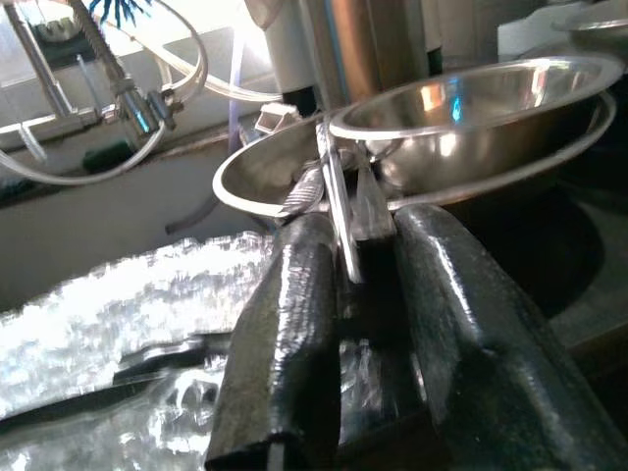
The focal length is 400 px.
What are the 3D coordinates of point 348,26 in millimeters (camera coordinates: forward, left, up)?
(342, -31, 175)

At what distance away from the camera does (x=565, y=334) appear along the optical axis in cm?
10.9

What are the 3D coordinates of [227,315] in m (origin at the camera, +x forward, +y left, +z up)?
(0.114, 0.025, -0.025)

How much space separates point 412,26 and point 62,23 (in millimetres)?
434

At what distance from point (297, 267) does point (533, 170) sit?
104mm

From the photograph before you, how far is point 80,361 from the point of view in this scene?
10.8 cm

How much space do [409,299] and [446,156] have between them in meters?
0.087

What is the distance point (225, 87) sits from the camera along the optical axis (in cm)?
48.7

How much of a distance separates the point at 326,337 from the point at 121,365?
7.2cm

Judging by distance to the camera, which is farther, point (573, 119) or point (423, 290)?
point (573, 119)

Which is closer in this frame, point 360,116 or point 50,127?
point 360,116

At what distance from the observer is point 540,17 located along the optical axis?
0.481 metres

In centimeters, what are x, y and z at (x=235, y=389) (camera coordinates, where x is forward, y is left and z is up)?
(6.0, 1.2, -2.5)

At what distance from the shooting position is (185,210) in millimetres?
550

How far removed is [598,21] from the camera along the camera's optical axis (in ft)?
0.795

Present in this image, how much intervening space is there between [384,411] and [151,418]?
5.4 cm

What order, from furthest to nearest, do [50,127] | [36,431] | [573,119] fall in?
[50,127] > [573,119] > [36,431]

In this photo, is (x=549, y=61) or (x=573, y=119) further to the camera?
(x=549, y=61)

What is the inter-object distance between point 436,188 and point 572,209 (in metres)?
0.055

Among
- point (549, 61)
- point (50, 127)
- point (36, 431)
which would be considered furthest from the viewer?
point (50, 127)

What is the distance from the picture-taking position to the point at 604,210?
152 mm

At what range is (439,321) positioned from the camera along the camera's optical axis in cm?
6.5

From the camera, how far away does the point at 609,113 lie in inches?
5.60
